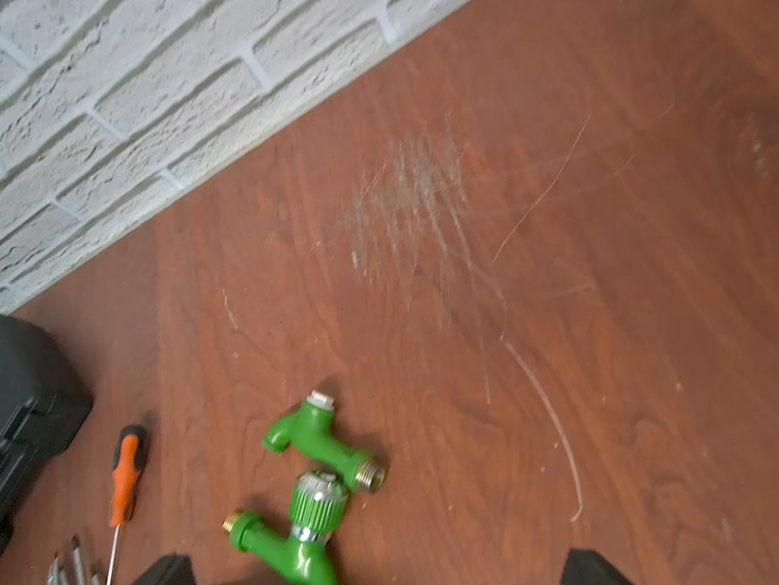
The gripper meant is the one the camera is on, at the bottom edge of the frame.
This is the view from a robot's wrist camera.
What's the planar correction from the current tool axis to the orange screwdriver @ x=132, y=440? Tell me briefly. Move the gripper 24.6 cm left and 16.4 cm down.
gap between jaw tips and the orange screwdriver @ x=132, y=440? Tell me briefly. 38.8 cm away.
